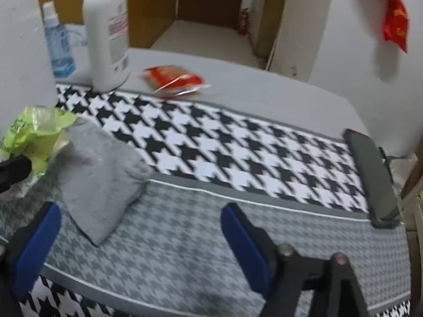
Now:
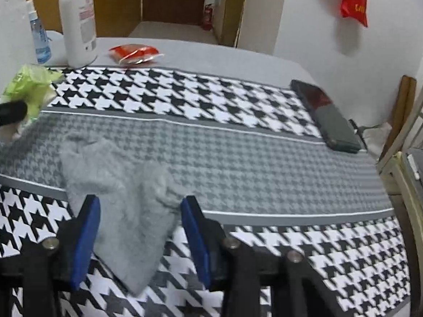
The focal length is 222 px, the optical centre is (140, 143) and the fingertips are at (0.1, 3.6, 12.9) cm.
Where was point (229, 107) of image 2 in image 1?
[282, 170]
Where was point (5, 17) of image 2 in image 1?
[10, 32]
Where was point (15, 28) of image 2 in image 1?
[25, 45]
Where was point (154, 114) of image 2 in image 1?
[195, 180]
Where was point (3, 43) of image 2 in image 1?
[8, 65]
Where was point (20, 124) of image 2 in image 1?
[23, 183]
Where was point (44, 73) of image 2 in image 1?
[54, 117]
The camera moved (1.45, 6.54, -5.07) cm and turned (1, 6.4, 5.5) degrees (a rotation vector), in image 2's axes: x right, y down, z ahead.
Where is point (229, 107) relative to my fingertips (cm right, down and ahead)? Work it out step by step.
In image 1: (282, 170)
Lens distortion: too large to triangulate
Estimated depth ≈ 26.3 cm
Right of the camera ≈ 11.4 cm
Down from the camera ≈ -4.6 cm
From the fingertips = (right, down, depth) - fingertips = (11.4, -4.6, 26.3) - (0.1, 3.6, 12.9) = (11.3, -8.2, 13.4) cm
Would closing now pinch that exact spot? no
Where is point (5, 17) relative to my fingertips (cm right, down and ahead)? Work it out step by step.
In image 1: (10, 32)
Lens distortion: too large to triangulate
Estimated depth ≈ 20.2 cm
Right of the camera ≈ -16.6 cm
Down from the camera ≈ -15.5 cm
From the fingertips = (right, down, depth) - fingertips = (-16.6, -15.5, 20.2) - (0.1, 3.6, 12.9) = (-16.7, -19.1, 7.3) cm
Would closing now pinch that exact spot? no
